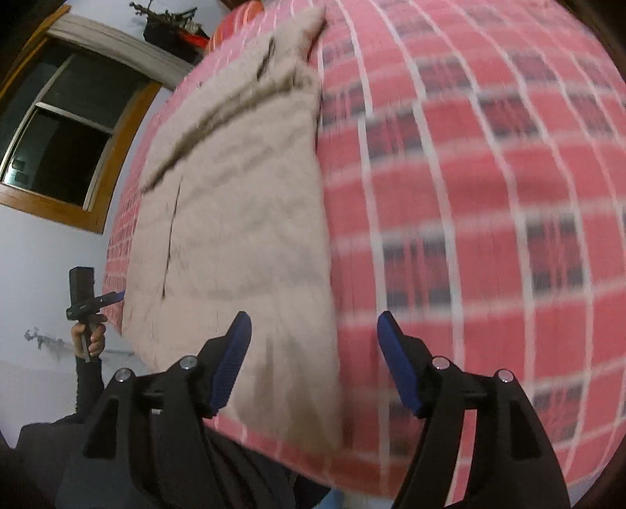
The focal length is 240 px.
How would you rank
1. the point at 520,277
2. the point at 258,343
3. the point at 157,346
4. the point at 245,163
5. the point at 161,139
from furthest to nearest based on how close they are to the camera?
the point at 161,139, the point at 157,346, the point at 245,163, the point at 258,343, the point at 520,277

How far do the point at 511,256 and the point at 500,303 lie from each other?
0.089 ft

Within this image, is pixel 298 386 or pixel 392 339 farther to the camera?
pixel 298 386

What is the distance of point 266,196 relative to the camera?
0.681 ft

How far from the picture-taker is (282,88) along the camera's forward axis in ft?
0.744

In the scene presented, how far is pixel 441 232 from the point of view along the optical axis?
0.417 ft

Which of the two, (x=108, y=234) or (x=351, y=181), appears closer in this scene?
(x=351, y=181)

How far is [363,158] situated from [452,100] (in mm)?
88

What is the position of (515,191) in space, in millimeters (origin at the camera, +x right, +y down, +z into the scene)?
(121, -40, 103)

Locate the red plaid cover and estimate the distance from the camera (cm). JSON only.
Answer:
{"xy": [481, 204], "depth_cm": 11.5}

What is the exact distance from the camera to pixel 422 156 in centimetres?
13.9

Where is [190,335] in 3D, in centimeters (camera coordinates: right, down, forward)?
(-14.1, 8.8, 23.9)

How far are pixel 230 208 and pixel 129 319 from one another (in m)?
0.375

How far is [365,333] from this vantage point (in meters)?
0.142

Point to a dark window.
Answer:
[59,141]

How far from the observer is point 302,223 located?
0.590ft

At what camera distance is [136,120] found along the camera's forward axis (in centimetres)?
145.5

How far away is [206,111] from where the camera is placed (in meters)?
0.299

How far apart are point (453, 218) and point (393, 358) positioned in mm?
88
